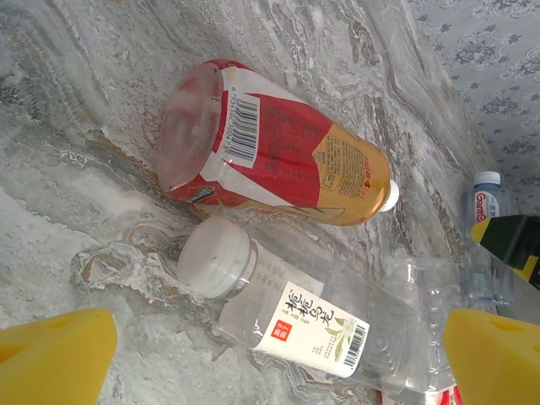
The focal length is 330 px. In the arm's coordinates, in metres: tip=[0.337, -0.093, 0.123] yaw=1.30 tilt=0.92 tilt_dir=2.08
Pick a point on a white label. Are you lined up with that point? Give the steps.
White label: at (310, 332)
Spot straight below the gripper: (138, 293)
Offset right in the image ≈ 0.078 m
Offset up in the image ≈ -0.023 m
Image right, in the arm's axes = (cos(yaw), sin(yaw)) = (cos(1.30), sin(1.30)) = (0.267, 0.964)
Image up, in the arm's axes = (-sin(yaw), cos(yaw)) = (-0.964, 0.267)
Move = offset right × image right + offset up × image up = 0.078 × (0.267, 0.964) + (-0.023) × (-0.964, 0.267) = (0.043, 0.069) m
New position = tip + move = (0.337, -0.093) + (0.043, 0.069) = (0.380, -0.024) m
Length of the move = √(0.043² + 0.069²) = 0.081 m
Lined up (within 0.02 m)? 0.081 ≥ 0.02, so no
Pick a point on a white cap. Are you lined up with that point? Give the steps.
White cap: at (216, 252)
Spot straight below the gripper: (138, 293)
Offset right in the image ≈ 0.021 m
Offset up in the image ≈ 0.021 m
Image right, in the arm's axes = (cos(yaw), sin(yaw)) = (cos(1.30), sin(1.30)) = (0.267, 0.964)
Image up, in the arm's axes = (-sin(yaw), cos(yaw)) = (-0.964, 0.267)
Move = offset right × image right + offset up × image up = 0.021 × (0.267, 0.964) + 0.021 × (-0.964, 0.267) = (-0.015, 0.026) m
New position = tip + move = (0.337, -0.093) + (-0.015, 0.026) = (0.322, -0.067) m
Length of the move = √((-0.015)² + 0.026²) = 0.030 m
Lined up (within 0.02 m)? 0.030 ≥ 0.02, so no
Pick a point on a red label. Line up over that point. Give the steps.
Red label: at (282, 329)
Spot straight below the gripper: (138, 293)
Offset right in the image ≈ 0.058 m
Offset up in the image ≈ -0.019 m
Image right, in the arm's axes = (cos(yaw), sin(yaw)) = (cos(1.30), sin(1.30)) = (0.267, 0.964)
Image up, in the arm's axes = (-sin(yaw), cos(yaw)) = (-0.964, 0.267)
Move = offset right × image right + offset up × image up = 0.058 × (0.267, 0.964) + (-0.019) × (-0.964, 0.267) = (0.034, 0.051) m
New position = tip + move = (0.337, -0.093) + (0.034, 0.051) = (0.371, -0.042) m
Length of the move = √(0.034² + 0.051²) = 0.061 m
Lined up before the move (within 0.02 m)? 0.061 ≥ 0.02, so no
